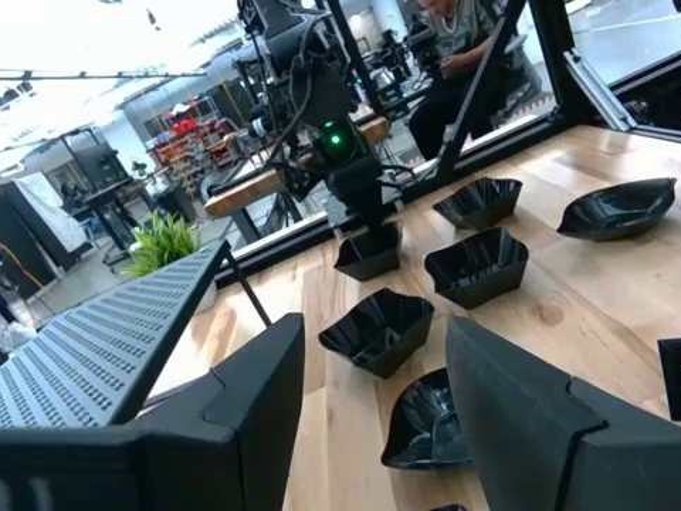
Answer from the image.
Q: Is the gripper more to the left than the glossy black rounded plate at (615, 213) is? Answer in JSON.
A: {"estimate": true}
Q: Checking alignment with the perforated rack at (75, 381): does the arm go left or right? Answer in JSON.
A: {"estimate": "left"}
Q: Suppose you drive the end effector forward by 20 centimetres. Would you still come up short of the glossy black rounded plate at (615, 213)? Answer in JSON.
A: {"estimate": true}
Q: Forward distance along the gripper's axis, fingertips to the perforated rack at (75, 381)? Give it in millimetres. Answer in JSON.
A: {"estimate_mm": 178}
